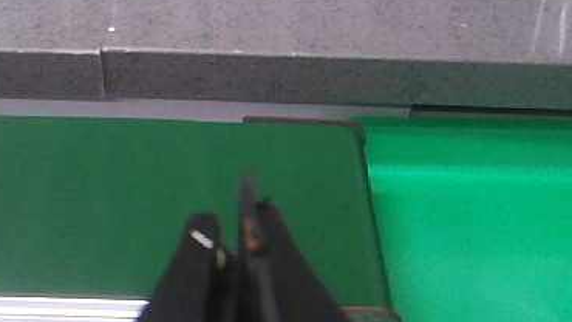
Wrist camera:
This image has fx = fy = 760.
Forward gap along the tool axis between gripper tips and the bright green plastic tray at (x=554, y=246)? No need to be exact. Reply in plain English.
About 13 inches, forward only.
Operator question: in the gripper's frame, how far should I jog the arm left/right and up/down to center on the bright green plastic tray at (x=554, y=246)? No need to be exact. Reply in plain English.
Move 8 inches to the right and 9 inches down.
